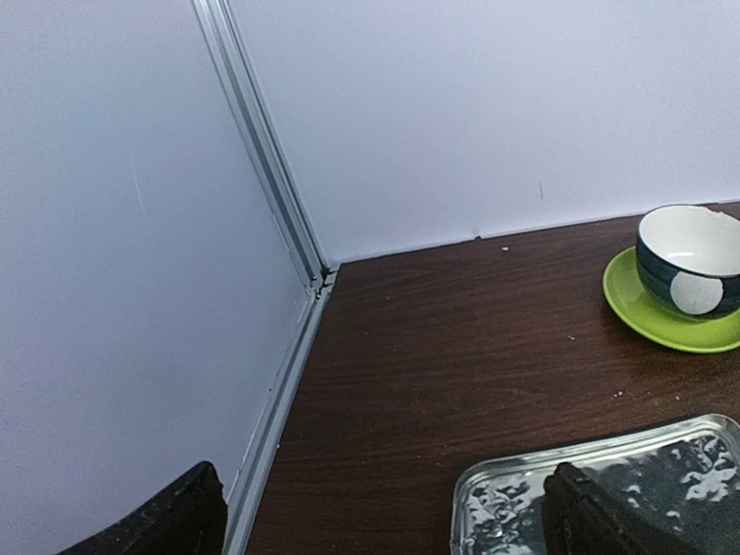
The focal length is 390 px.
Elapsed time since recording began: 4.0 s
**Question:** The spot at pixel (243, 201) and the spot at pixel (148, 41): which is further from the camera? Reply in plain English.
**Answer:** The spot at pixel (243, 201) sits farther back.

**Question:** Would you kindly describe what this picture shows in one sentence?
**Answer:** A dark brown wood-grain surface bordered by pale walls holds a white and dark blue bowl-like cup on a green plate and a shiny silver tray, with dark gripper fingers at the bottom edge.

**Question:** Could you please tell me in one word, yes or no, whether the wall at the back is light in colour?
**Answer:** Yes

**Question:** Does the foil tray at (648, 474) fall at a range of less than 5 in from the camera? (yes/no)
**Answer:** no

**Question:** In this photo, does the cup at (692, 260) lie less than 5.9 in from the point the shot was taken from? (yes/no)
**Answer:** no

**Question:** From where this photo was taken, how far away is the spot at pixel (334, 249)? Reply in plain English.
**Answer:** Close to 20.7 in.

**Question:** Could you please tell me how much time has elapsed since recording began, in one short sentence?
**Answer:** The elapsed time is 4.0 s.

